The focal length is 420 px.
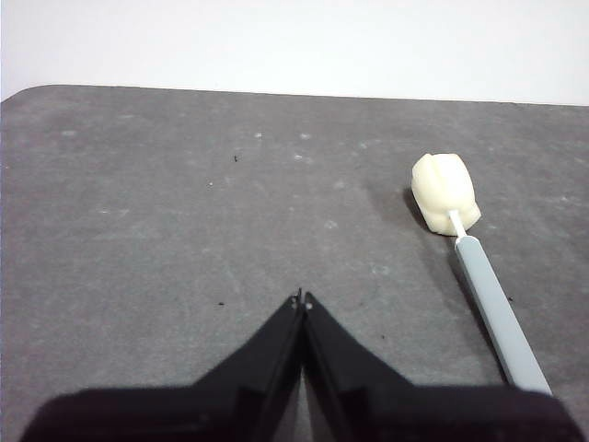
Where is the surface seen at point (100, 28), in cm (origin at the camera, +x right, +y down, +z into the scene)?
(-30.7, -29.7, 64.3)

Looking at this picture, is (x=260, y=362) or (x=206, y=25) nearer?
(x=260, y=362)

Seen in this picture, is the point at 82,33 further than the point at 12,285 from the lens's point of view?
Yes

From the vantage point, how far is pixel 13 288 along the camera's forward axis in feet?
0.949

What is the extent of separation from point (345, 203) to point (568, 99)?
0.611 m

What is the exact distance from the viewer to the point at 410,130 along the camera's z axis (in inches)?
24.36

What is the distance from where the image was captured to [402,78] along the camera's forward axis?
2.389 feet

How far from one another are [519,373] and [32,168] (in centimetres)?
47.0

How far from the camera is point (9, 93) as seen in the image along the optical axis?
2.221 feet

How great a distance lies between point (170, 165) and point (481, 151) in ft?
1.328

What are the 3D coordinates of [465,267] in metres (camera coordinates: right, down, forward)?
(0.125, 0.035, 0.320)

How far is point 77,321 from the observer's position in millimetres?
269

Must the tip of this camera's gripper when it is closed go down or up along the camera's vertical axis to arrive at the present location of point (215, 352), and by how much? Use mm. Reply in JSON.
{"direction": "down", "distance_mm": 53}

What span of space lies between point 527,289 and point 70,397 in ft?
1.137

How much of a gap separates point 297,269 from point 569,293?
215 mm

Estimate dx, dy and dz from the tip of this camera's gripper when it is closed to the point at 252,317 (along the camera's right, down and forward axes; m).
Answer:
(-0.033, 0.038, 0.150)

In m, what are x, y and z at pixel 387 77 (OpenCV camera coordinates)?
(0.149, -0.249, 0.725)

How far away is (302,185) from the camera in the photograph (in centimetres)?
44.8

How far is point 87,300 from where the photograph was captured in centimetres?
28.5

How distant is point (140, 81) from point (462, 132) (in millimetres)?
518

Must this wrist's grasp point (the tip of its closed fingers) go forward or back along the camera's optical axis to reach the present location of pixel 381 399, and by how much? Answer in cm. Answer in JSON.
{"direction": "back", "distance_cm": 7.8}

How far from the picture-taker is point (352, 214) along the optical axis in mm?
408

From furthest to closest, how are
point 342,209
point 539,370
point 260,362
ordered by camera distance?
point 342,209 → point 539,370 → point 260,362

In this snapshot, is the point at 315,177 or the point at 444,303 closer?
the point at 444,303

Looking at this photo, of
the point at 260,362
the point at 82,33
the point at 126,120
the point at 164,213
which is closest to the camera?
the point at 260,362

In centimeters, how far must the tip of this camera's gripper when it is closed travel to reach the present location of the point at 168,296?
18.7

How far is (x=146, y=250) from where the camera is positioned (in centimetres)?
33.4
